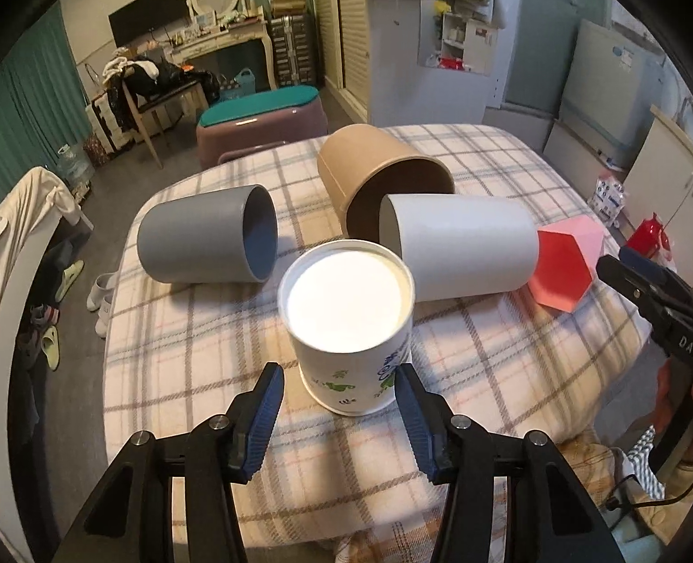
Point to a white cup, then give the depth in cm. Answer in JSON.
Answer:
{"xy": [461, 246], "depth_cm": 14.6}

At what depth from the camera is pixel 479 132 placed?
35.2cm

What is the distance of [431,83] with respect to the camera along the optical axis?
945 millimetres

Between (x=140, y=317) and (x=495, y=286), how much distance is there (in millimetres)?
288

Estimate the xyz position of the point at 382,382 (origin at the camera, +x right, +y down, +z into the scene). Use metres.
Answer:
(0.017, 0.046, 0.121)

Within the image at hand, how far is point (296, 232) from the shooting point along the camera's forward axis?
238mm

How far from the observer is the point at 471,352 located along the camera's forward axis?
0.565 ft

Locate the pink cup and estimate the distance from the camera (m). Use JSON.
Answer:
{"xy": [568, 266], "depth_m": 0.154}

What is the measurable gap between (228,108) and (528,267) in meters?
0.75

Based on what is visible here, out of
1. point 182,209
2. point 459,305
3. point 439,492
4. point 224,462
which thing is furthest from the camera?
point 459,305

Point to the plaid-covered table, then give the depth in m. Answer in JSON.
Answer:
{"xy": [483, 378], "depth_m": 0.161}

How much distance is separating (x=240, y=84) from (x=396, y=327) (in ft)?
6.36

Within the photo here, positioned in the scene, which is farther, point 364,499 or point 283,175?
point 283,175

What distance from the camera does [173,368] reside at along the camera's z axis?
171 millimetres

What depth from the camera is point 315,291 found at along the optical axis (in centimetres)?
11.2

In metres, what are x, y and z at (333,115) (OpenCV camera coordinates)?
(-0.073, -1.064, 1.540)

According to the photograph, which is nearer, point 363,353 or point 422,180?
point 363,353

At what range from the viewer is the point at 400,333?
10.1 centimetres

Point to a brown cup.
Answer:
[380,177]

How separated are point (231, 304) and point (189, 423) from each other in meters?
0.10

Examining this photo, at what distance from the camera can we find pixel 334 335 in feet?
0.33

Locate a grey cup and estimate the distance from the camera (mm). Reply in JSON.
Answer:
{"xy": [210, 237], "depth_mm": 161}
